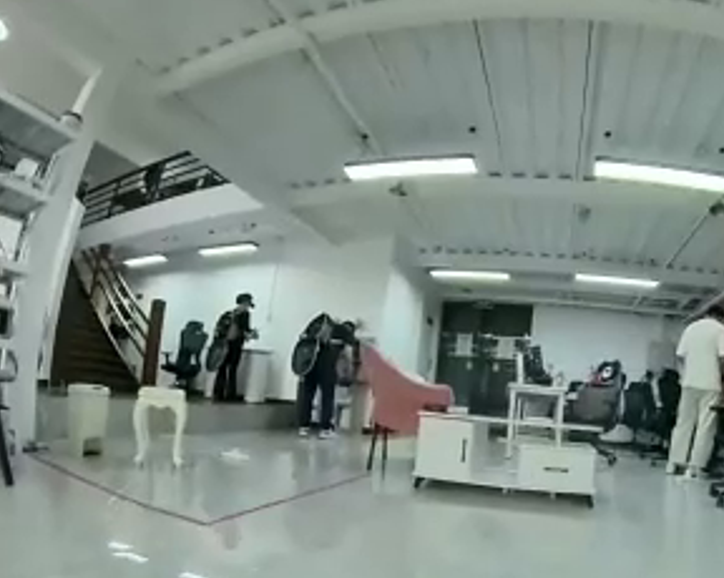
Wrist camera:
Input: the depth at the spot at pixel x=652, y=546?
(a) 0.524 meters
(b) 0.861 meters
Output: (b) 0.861 meters
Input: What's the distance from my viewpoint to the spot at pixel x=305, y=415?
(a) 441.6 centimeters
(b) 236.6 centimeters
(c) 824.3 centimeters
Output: (a) 441.6 centimeters
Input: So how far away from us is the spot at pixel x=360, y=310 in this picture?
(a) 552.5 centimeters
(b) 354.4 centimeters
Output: (a) 552.5 centimeters
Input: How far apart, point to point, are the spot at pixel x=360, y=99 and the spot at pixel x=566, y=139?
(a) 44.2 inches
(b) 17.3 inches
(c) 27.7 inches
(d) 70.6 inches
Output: (d) 70.6 inches
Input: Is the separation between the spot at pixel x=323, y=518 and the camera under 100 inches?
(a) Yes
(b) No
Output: (a) Yes
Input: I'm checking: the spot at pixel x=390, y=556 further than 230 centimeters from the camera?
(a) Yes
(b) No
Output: (b) No
